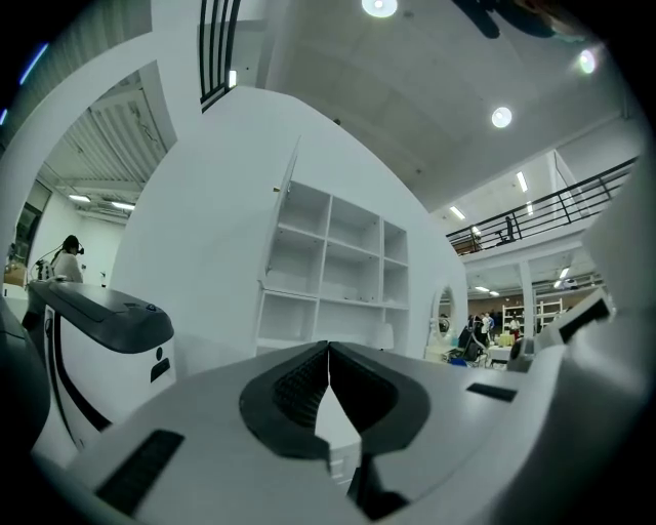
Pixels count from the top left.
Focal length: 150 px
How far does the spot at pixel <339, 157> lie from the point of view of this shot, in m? 1.447 m from the camera.
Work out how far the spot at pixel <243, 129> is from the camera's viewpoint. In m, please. Close to 1.093 m.
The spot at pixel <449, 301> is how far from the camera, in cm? Around 167.0 cm.
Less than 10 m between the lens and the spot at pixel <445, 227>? Yes
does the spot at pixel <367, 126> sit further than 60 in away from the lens Yes
